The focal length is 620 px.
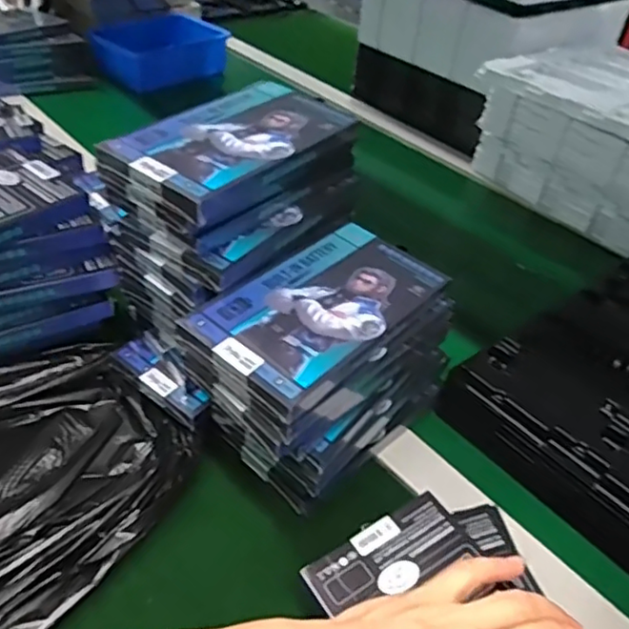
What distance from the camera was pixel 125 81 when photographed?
91.6cm

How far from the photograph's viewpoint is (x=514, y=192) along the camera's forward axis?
839mm

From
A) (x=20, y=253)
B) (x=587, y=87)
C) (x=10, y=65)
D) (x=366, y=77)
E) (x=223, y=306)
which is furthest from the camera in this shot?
(x=366, y=77)

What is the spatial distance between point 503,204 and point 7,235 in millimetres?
650

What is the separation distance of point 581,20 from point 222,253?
0.731m

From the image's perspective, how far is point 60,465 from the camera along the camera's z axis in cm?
44.6

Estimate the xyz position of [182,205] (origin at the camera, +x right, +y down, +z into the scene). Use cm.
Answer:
(-7.9, -6.5, 37.4)

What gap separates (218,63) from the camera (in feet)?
3.290

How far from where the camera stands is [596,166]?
2.397 ft

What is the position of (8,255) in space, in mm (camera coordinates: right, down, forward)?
(-209, -40, 426)

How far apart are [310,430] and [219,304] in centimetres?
9.6

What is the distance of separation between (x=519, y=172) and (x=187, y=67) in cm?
52.8

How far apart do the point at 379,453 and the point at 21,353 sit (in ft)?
0.934

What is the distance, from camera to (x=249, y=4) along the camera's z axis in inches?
53.96

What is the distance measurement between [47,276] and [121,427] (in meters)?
0.126

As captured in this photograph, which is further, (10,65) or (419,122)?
(419,122)

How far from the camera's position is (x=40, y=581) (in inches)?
14.66

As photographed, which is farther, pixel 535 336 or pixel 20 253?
pixel 535 336

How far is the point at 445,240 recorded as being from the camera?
3.020ft

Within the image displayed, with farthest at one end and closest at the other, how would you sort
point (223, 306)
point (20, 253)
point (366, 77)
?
point (366, 77) > point (20, 253) > point (223, 306)

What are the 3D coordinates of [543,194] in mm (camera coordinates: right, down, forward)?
(295, -154, 804)

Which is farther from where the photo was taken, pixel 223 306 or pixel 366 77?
pixel 366 77

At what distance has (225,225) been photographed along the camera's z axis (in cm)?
40.8
